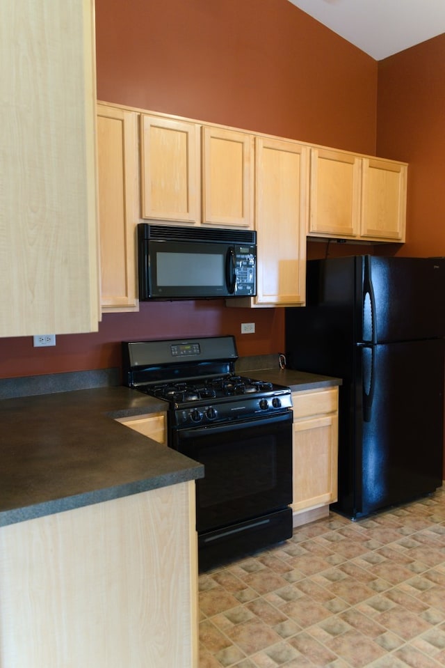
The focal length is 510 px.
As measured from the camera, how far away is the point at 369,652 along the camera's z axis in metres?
2.02

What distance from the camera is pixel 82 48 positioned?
1196 mm

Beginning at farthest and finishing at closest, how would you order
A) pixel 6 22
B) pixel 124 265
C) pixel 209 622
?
pixel 124 265 → pixel 209 622 → pixel 6 22

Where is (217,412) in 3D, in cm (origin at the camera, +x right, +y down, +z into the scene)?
(-3, 39, 257)

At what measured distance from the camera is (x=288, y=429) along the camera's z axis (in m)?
2.85

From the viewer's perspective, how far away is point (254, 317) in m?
3.52

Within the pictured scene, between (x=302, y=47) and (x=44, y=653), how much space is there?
3712 millimetres

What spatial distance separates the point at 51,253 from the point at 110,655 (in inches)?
42.6

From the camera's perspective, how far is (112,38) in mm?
2803

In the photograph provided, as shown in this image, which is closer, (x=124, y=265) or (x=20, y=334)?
(x=20, y=334)

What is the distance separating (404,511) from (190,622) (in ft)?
7.22

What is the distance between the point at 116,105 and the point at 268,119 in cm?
128

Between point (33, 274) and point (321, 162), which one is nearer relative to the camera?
point (33, 274)

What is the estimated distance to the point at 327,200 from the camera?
3357 millimetres

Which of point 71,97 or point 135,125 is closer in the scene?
point 71,97

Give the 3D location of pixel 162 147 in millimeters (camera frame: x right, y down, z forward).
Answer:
(-313, -971, 2680)

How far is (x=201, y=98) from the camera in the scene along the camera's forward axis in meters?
3.15

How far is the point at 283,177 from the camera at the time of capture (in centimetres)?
314

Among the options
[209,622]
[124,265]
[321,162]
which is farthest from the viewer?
[321,162]

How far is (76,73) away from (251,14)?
261 centimetres

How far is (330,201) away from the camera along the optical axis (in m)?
3.37

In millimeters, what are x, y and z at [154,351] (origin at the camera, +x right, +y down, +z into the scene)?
(-395, 100, 2965)

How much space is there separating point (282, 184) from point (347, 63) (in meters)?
1.38
